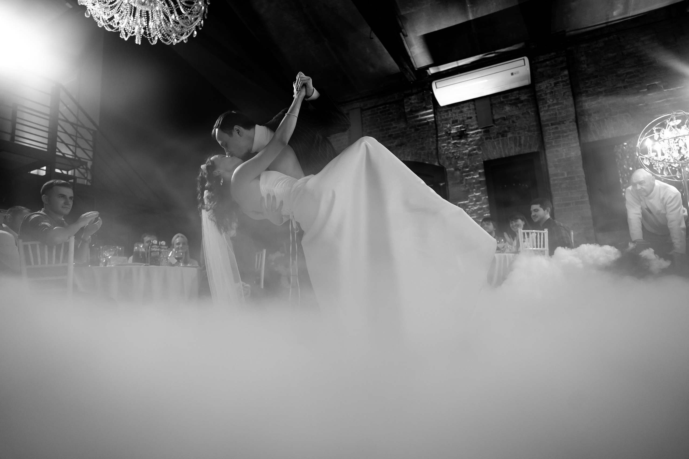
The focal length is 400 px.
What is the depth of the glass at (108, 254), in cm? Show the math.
Endpoints: (106, 245), (106, 266)
True size ≈ 17.6 cm
Size in pixels = 266 - 245 = 21 px
Depth = focal length * true size / size in pixels = 400 * 17.6 / 21 = 335.2 cm
